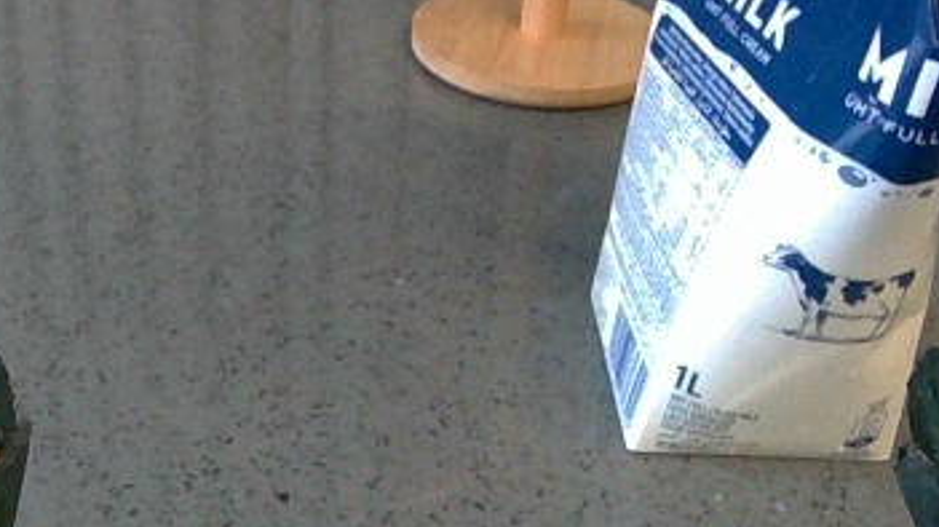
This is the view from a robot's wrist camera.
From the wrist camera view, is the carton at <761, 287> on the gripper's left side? No
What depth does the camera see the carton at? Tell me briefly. Its depth is about 25.2 cm.
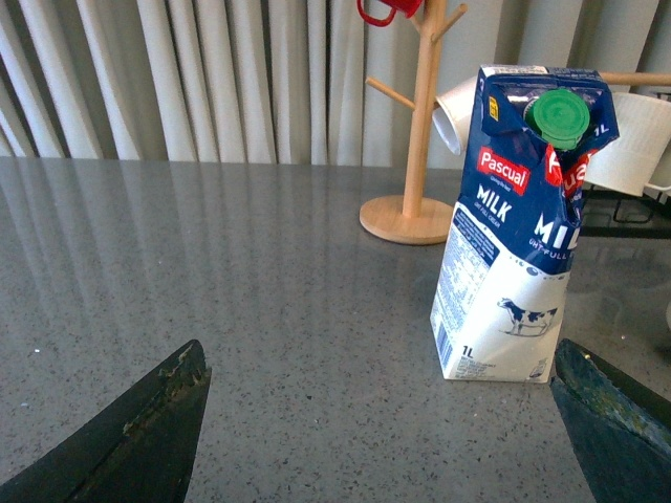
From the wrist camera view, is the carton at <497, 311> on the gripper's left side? No
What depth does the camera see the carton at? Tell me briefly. Its depth is about 25.1 cm.
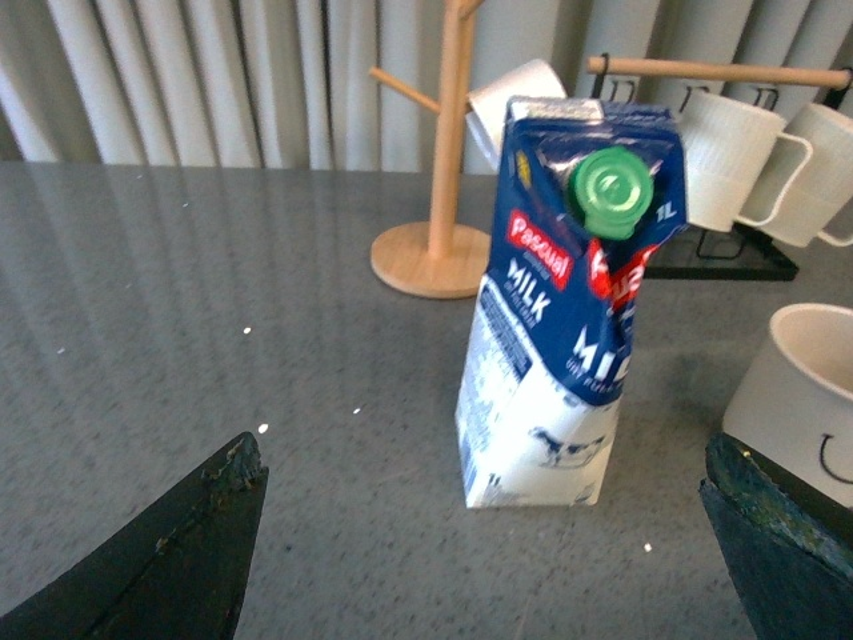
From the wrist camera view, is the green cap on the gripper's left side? No
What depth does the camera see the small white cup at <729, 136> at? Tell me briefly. Its depth is about 41.7 cm.
